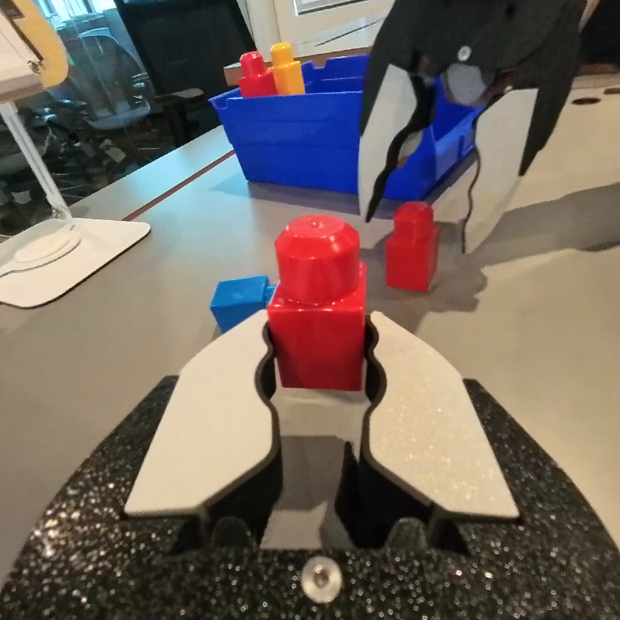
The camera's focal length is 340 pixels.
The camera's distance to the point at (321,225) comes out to 10.9 centimeters.
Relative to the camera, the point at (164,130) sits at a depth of 332.3 centimeters.
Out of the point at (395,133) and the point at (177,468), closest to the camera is the point at (177,468).
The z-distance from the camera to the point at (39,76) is 40.5 centimeters.
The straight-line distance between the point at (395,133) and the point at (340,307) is 16.1 centimeters.
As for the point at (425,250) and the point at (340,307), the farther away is the point at (425,250).
